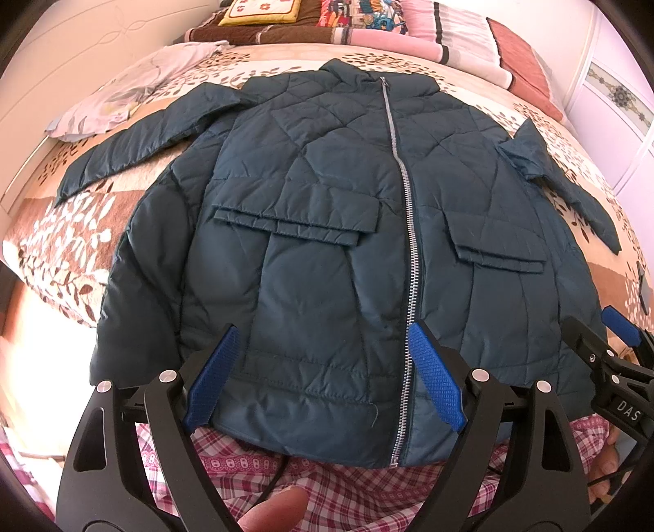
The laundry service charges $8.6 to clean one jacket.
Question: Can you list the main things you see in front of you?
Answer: A jacket, a bed, pillows and patterned bedding

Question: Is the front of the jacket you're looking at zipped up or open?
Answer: The front of the jacket is zipped up.

Question: Measure how far the zipper near 408,254 and the dark teal quilted jacket near 319,228 are from each other. In m, please.
Answer: The distance of the zipper near 408,254 from the dark teal quilted jacket near 319,228 is about 0.07 m.

Question: hey which is further back, the dark teal quilted jacket near 319,228 or the point at 424,80
Answer: Of the dark teal quilted jacket near 319,228 and the point at 424,80, the more remote from the camera is the point at 424,80.

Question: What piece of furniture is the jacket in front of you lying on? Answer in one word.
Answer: Bed

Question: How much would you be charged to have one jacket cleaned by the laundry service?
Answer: $8.6

Question: Can you tell me which is farther away, the point at 470,195 or the point at 157,227?
Answer: For the point at 470,195 versus the point at 157,227, the deeper object is the point at 470,195.

